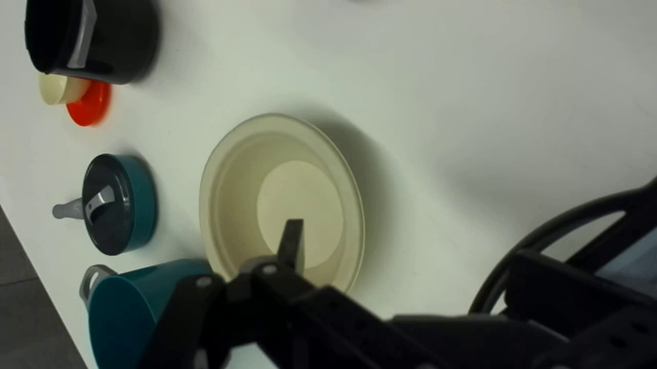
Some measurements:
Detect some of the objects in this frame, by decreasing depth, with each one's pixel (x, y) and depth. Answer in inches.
- beige bowl: [54, 89], 17.9 in
- teal pot: [124, 310], 14.6 in
- black pot: [111, 41], 14.0 in
- beige bowl: [270, 170], 12.7 in

